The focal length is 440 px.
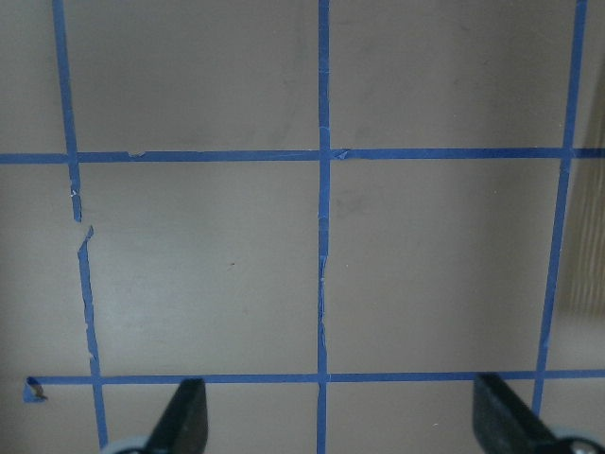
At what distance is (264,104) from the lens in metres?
0.42

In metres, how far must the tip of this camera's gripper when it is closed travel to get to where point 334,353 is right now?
0.32

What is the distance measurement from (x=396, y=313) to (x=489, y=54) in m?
0.27

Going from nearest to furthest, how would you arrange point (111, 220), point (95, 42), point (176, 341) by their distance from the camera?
point (95, 42)
point (111, 220)
point (176, 341)

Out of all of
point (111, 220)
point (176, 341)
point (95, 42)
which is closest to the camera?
point (95, 42)

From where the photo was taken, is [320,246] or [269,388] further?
[269,388]

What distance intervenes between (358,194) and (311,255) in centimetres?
7.8

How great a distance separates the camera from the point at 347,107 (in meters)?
0.42

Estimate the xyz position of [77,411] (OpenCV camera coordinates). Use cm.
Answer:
(-25.0, 20.4, 48.4)

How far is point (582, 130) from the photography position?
1.394ft

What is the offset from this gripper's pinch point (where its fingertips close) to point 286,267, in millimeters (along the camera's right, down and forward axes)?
(-30, -16, 291)

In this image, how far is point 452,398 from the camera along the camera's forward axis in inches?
19.09

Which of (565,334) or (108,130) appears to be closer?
(108,130)

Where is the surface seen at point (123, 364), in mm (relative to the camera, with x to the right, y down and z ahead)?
(-195, 148, 472)

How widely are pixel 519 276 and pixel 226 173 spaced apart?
12.51 inches

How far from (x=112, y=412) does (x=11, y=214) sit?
0.24 m

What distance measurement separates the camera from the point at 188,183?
43.2 cm

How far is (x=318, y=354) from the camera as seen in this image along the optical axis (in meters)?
0.47

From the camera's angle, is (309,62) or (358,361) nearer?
(309,62)

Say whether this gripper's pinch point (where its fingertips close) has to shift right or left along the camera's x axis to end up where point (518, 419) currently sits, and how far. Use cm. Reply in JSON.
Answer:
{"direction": "right", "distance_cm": 4.4}

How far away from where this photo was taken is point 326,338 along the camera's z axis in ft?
1.54

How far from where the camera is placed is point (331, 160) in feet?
1.41

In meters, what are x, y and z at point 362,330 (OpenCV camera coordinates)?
(0.062, 0.110, 0.467)

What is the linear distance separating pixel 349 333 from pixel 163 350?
199 millimetres

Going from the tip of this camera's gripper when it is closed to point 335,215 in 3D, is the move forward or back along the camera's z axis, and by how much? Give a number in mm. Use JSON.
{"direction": "forward", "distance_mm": 280}

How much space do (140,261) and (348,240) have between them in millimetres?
213

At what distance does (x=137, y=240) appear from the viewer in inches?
17.45
